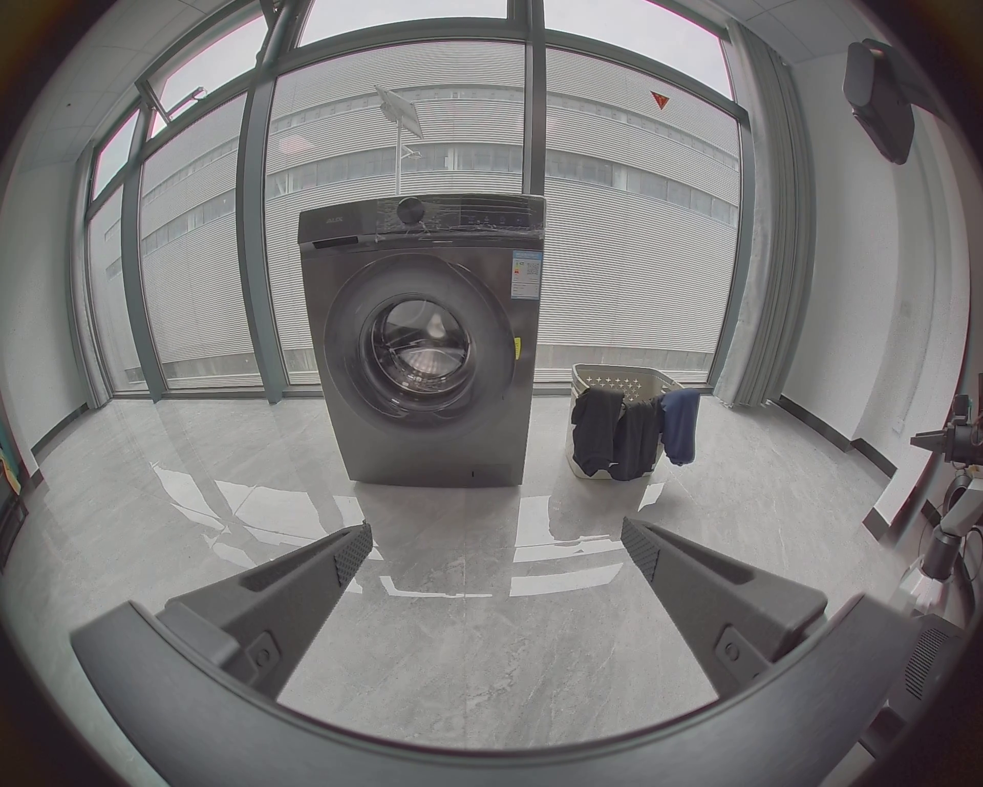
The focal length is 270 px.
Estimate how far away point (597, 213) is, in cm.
116.5
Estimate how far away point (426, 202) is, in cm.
48.7
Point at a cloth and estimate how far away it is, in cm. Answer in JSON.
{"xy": [595, 414], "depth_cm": 72.9}
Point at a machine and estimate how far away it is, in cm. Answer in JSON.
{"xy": [421, 291], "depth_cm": 56.2}
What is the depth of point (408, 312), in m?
0.61
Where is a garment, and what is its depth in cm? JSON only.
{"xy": [636, 433], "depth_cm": 73.4}
